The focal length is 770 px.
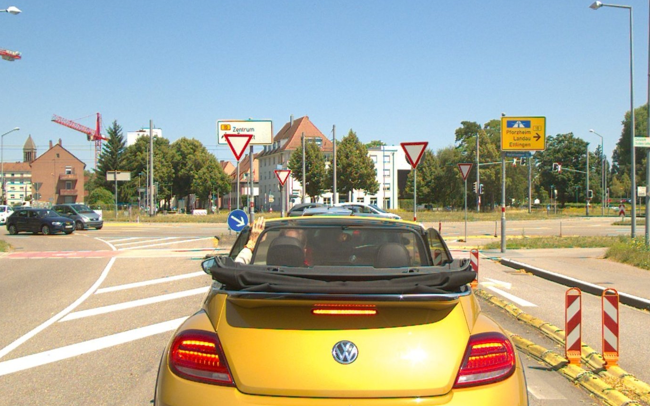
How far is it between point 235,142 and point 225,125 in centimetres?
419

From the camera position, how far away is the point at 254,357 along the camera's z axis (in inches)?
130

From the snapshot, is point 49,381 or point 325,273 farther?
point 49,381

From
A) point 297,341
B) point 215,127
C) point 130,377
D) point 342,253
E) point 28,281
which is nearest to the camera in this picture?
point 297,341

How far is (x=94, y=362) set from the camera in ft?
25.2

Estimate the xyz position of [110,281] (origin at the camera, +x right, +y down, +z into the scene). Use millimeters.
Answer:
(-4546, 1593, 16347)

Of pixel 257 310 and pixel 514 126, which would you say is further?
pixel 514 126

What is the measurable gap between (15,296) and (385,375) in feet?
40.8

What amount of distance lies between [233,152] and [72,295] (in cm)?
774

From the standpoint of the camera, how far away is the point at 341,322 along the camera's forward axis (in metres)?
3.39

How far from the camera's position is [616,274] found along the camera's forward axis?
1602cm

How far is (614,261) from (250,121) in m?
12.4

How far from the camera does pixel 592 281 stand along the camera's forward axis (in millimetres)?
15006

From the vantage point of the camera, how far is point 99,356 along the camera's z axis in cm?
796

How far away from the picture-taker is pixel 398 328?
3.36 metres

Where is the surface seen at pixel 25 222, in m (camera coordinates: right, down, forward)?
(-16.87, 1.05, 43.62)

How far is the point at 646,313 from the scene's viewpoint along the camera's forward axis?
1128 centimetres

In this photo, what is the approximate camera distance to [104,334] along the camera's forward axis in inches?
369

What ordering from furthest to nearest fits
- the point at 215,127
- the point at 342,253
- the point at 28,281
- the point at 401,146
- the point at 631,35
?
the point at 631,35 → the point at 215,127 → the point at 401,146 → the point at 28,281 → the point at 342,253

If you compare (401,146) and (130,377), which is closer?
(130,377)

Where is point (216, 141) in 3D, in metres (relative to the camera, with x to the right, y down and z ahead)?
(-3.50, -1.90, 24.89)

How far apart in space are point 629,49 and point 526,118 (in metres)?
10.1

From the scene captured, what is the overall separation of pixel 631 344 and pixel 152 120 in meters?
65.7
